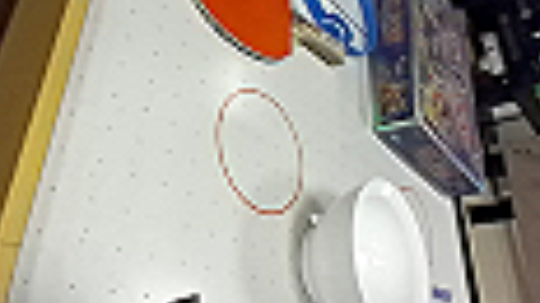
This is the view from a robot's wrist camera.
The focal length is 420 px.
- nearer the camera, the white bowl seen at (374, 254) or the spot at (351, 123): the white bowl seen at (374, 254)
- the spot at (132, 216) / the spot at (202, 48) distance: 0.169 m
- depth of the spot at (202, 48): 0.378 m
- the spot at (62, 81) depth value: 0.247 m
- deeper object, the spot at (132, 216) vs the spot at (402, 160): the spot at (402, 160)
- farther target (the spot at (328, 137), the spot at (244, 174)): the spot at (328, 137)
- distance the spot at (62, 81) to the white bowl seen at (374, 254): 0.341 m
